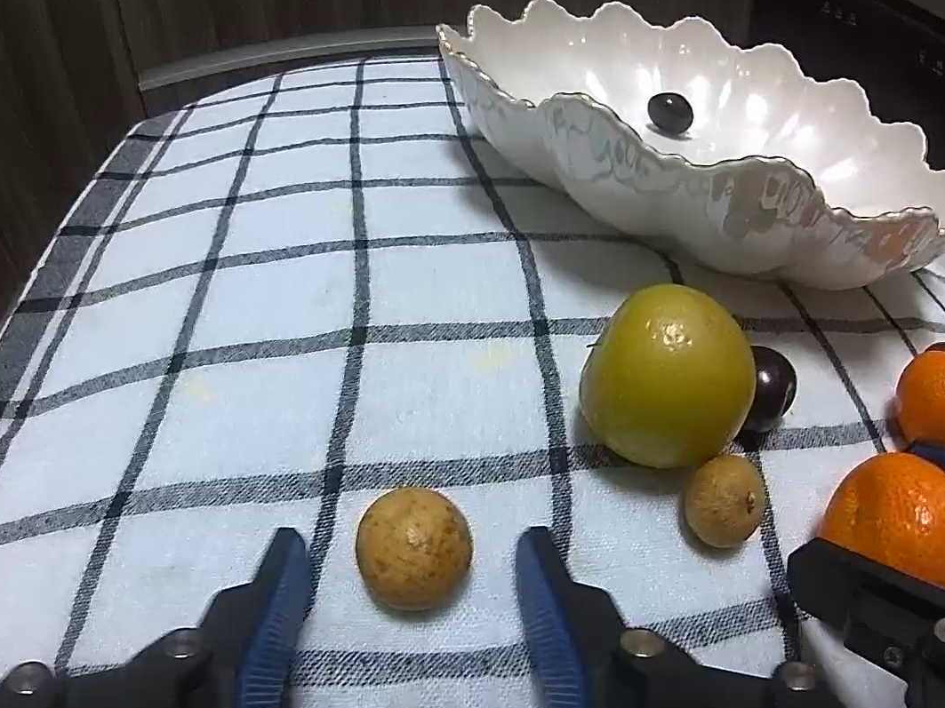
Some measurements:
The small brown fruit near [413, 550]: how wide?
25 mm.
